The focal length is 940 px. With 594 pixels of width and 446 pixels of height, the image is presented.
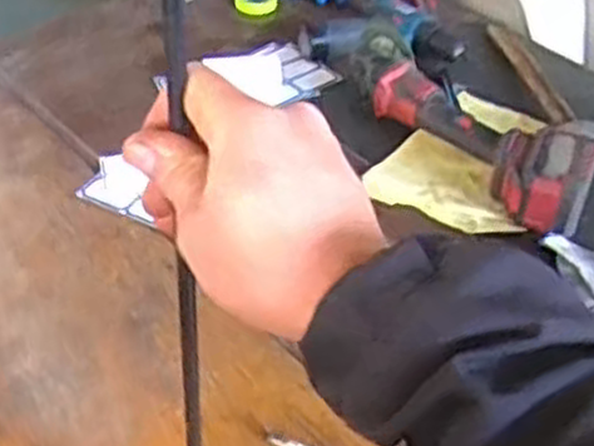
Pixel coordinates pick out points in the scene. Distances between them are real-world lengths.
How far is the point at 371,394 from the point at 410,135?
88.2cm

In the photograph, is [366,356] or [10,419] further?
[10,419]

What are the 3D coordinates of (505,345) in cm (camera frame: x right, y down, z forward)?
(7.2, 4.2, 33.4)

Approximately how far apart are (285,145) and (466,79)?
94.4cm

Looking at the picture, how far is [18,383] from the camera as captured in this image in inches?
35.78

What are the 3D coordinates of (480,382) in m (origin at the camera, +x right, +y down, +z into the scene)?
(0.062, 0.054, 0.324)

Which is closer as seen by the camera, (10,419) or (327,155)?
(327,155)

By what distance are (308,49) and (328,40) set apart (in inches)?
1.54

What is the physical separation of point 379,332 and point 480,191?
83.3cm

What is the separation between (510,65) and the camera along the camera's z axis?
1.317 meters

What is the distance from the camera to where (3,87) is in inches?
49.88

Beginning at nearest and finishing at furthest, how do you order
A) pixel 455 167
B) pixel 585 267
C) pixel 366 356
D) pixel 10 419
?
pixel 366 356 < pixel 10 419 < pixel 585 267 < pixel 455 167

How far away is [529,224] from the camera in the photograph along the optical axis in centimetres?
108.2

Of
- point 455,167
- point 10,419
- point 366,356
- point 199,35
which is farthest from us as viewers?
point 199,35

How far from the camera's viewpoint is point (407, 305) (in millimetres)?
348

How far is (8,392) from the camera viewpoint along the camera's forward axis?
0.901 m

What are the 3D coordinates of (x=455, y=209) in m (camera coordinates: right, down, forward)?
(0.186, -0.016, 1.118)

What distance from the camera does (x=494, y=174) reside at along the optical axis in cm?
112.7

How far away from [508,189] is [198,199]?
29.45 inches

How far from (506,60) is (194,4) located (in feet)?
1.615

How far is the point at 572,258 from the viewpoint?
1.022m

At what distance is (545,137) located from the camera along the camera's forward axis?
3.562 ft

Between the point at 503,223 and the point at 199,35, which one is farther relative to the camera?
the point at 199,35
